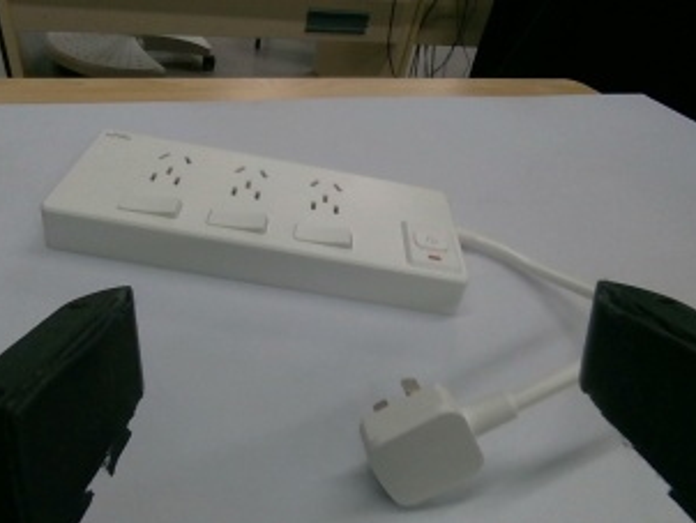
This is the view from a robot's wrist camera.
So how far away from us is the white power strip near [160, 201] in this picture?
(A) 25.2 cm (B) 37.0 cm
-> A
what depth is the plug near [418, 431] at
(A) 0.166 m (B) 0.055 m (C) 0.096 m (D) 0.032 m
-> A
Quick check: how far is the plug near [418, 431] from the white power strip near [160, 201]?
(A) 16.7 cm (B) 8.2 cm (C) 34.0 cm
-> A
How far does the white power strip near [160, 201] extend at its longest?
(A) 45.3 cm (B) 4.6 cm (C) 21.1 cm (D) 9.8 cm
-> C
